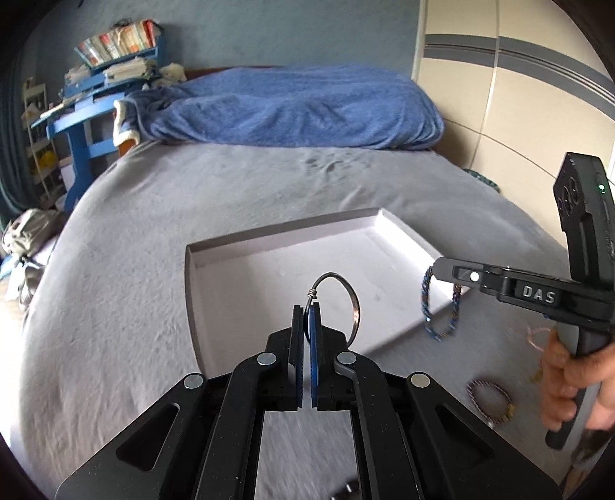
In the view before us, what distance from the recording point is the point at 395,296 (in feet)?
0.87

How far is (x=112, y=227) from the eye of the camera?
12.41 inches

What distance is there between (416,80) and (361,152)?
147.2 centimetres

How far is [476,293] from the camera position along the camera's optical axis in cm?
27.9

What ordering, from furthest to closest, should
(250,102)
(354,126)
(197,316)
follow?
1. (354,126)
2. (250,102)
3. (197,316)

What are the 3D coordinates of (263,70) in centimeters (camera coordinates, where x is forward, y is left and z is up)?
(85.5, 20.8, 86.9)

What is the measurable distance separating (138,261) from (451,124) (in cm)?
186.8

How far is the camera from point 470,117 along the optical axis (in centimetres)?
109.7

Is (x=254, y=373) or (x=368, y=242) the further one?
(x=368, y=242)

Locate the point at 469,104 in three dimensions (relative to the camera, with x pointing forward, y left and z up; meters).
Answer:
(1.060, -1.080, 1.001)

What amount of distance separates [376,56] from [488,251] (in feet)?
5.88

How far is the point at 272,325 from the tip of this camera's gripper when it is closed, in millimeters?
107

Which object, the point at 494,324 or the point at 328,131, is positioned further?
the point at 328,131

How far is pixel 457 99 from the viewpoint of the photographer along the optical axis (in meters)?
1.14

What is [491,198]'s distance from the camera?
23.47 inches

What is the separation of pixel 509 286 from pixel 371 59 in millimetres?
1972

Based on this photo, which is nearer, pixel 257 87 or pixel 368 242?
pixel 368 242

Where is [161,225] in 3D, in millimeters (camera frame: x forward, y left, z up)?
(340, 245, 49)

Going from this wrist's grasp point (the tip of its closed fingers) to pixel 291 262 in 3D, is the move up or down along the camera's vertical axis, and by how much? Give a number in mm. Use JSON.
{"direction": "up", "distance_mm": 24}

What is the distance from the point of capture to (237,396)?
0.06 metres

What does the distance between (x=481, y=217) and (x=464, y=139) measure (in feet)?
3.88

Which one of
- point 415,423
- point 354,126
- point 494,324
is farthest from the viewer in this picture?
point 354,126

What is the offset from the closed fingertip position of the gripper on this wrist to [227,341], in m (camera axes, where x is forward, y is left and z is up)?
(0.075, 0.076, -0.048)

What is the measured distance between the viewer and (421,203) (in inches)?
19.27

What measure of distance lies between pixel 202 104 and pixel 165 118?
0.492 ft

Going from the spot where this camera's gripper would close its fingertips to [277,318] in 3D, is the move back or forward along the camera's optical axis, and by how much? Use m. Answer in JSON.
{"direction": "forward", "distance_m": 0.103}

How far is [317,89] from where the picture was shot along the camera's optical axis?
2.781 feet
